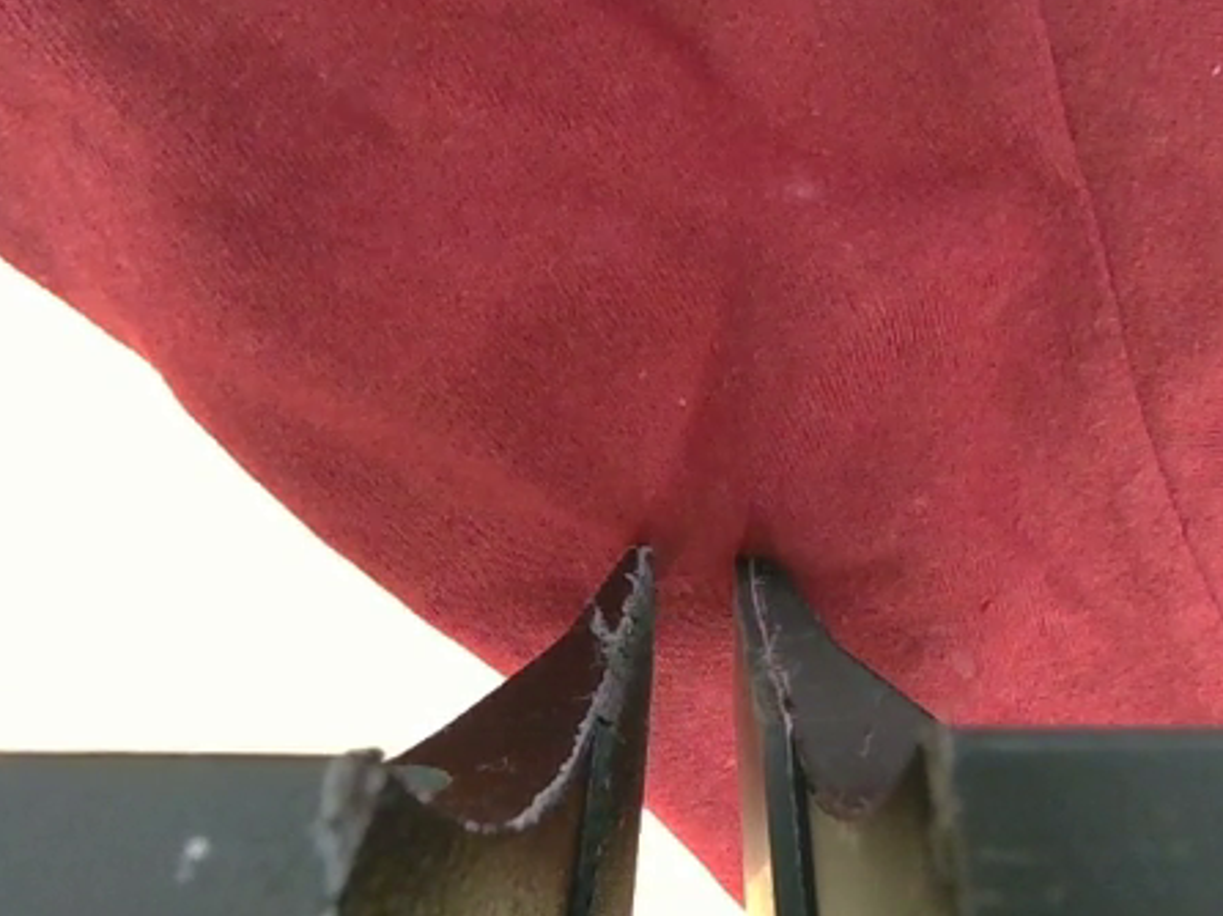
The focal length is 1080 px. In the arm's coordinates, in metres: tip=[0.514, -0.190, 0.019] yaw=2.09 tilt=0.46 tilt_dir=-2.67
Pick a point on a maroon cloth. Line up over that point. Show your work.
Maroon cloth: at (1029, 207)
Spot straight below the gripper: (699, 576)
Offset right in the image ≈ 0.037 m
Offset up in the image ≈ 0.053 m
Image right, in the arm's axes = (cos(yaw), sin(yaw)) = (cos(2.09), sin(2.09)) = (-0.496, 0.868)
Image up, in the arm's axes = (-sin(yaw), cos(yaw)) = (-0.868, -0.496)
Move = offset right × image right + offset up × image up = 0.037 × (-0.496, 0.868) + 0.053 × (-0.868, -0.496) = (-0.064, 0.006) m
Goal = tip + move = (0.514, -0.190) + (-0.064, 0.006) = (0.450, -0.184) m
Distance to move = √((-0.064)² + 0.006²) = 0.064 m
Lined up before moving (within 0.02 m)? 0.064 ≥ 0.02, so no
